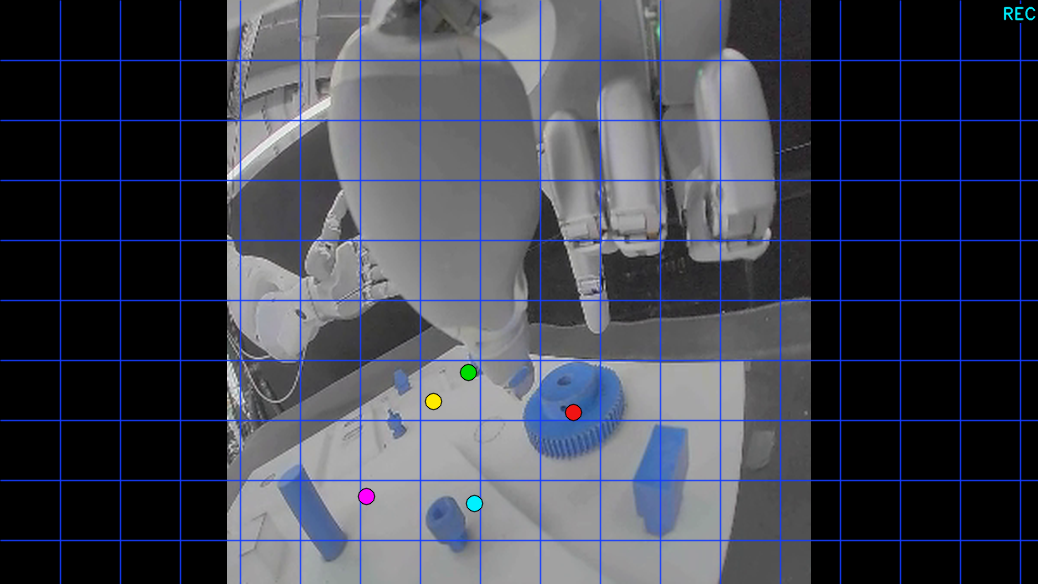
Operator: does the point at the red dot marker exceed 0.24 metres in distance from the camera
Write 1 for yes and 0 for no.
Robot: 0
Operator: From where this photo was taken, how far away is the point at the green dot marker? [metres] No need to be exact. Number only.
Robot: 0.27
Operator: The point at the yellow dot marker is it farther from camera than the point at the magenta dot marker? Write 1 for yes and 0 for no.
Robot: 1
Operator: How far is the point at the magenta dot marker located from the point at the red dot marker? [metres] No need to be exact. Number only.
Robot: 0.13
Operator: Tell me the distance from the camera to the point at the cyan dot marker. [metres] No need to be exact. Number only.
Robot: 0.08
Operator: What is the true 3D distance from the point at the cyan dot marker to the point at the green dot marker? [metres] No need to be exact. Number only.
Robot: 0.19
